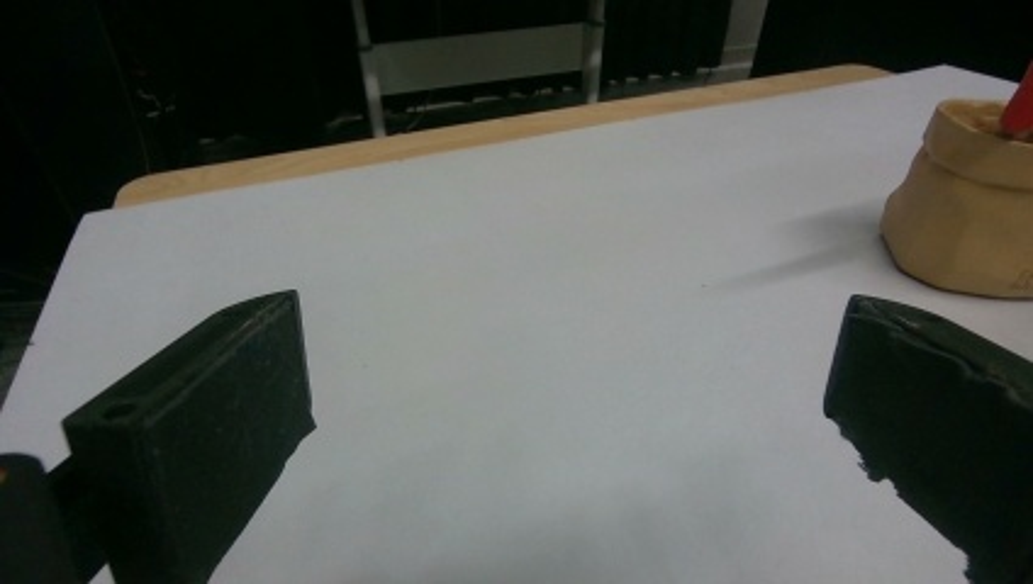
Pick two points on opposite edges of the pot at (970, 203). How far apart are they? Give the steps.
Physical size ≈ 9.6 cm
Edge pixels: (956, 98), (956, 290)
Apparent size = 290 − 98 = 192 px
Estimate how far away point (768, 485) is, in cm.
18.3
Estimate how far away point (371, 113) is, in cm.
163.7
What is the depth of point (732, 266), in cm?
28.5
